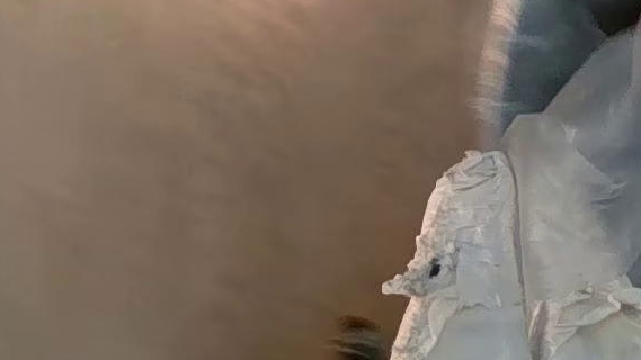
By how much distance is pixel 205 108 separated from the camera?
2.306ft

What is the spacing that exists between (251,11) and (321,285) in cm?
25.1

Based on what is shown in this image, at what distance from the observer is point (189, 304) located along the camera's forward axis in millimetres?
787

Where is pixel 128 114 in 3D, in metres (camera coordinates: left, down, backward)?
(0.184, -0.063, -0.758)

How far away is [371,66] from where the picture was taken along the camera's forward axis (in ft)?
1.960

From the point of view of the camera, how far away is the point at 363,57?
0.599 metres

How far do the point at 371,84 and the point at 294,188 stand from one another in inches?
5.04

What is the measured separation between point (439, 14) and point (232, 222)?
29.6 centimetres

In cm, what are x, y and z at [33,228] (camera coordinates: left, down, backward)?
(32.1, 5.8, -89.0)

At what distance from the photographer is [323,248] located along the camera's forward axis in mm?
672

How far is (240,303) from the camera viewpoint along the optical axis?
2.457 feet

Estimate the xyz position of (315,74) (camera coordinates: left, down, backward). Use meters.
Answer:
(0.002, -0.088, -0.628)

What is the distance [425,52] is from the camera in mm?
568

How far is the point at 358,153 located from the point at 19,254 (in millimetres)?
494

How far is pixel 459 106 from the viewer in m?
0.564

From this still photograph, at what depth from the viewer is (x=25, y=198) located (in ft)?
2.891
